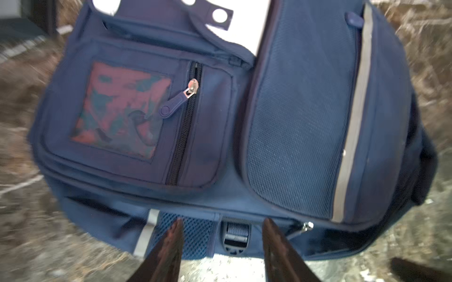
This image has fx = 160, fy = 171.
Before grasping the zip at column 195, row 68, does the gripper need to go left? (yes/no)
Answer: yes
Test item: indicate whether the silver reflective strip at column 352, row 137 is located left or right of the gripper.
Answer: right
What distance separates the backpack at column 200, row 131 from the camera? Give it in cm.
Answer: approximately 15.2 centimeters
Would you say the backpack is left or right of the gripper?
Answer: left
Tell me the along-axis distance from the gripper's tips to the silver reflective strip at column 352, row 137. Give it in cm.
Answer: approximately 7.6 centimeters
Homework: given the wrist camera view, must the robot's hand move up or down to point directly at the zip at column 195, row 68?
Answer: up
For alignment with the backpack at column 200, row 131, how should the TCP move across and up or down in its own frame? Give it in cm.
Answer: 2.1 centimeters left, 2.4 centimeters up
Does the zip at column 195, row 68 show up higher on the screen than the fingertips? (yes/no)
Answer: yes
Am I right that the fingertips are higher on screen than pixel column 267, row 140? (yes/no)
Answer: no
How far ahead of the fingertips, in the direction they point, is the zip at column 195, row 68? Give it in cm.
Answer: approximately 10.7 centimeters
